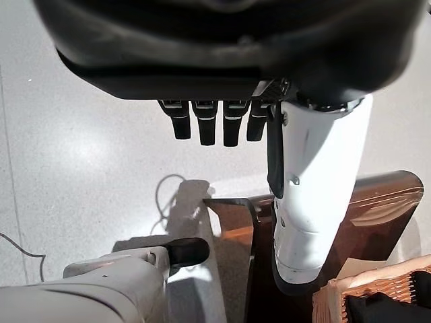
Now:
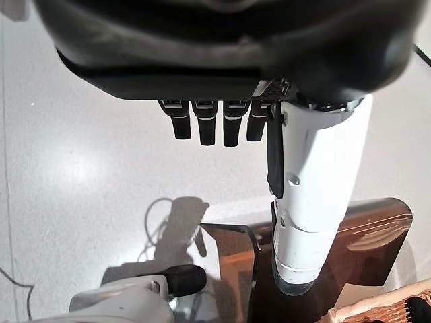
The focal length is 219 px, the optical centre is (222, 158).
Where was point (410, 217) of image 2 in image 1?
[421, 190]
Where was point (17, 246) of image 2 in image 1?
[24, 221]
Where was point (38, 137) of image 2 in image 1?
[37, 114]
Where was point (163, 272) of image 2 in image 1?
[167, 245]
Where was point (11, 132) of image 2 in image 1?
[11, 108]
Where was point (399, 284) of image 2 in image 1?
[404, 259]
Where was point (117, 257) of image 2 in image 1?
[122, 230]
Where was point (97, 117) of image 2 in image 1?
[96, 92]
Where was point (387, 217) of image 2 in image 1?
[396, 190]
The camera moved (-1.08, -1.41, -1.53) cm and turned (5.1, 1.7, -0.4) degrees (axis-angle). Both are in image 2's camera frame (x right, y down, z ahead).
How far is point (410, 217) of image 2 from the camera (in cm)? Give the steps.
Same point in image 1: (421, 190)
Lens distortion: small
Corrected for the turn = (421, 190) rotated by (-5.1, -1.7, 0.4) degrees = (412, 210)
Parallax in y = 210 − 217 = -7 px, too small to triangulate
Depth by eye ≈ 36.5 cm
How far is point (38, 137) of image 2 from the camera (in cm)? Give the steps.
Same point in image 1: (37, 114)
Lens distortion: small
Corrected for the turn = (37, 114) rotated by (-5.1, -1.7, 0.4) degrees = (29, 132)
Parallax in x = 29 − 38 = -9 px, too small to triangulate
Depth by eye ≈ 61.6 cm
